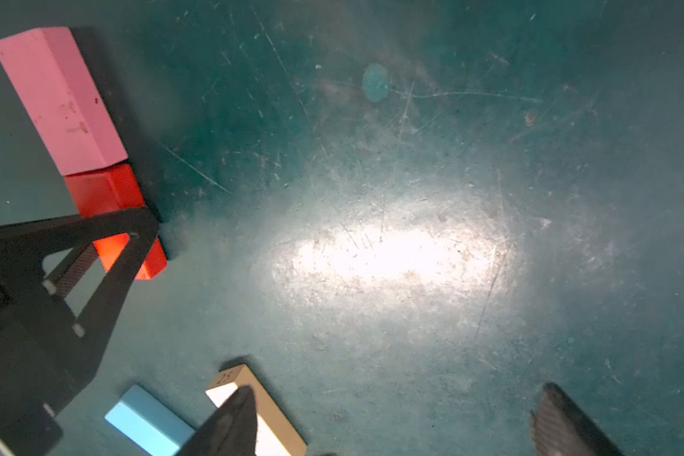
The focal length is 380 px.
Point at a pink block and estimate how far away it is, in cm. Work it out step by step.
Pixel: (40, 58)
Edge pixels: (29, 115), (94, 84)
Size in pixels = sqrt((94 - 29)**2 + (115 - 84)**2) = 72 px
Actual size ~ 3.2 cm
Depth = focal length * actual size / size in pixels = 380 * 3.2 / 72 = 16.9 cm
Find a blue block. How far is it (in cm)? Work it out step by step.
Pixel: (141, 418)
Edge pixels: (135, 442), (164, 406)
Size in pixels = sqrt((164 - 135)**2 + (442 - 406)**2) = 46 px
Actual size ~ 3.1 cm
Depth = focal length * actual size / size in pixels = 380 * 3.1 / 46 = 25.6 cm
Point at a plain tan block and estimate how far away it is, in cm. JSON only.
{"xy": [280, 443], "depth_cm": 24.7}
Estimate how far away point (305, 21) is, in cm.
16.0
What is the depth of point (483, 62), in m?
0.155
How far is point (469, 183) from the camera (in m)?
0.174
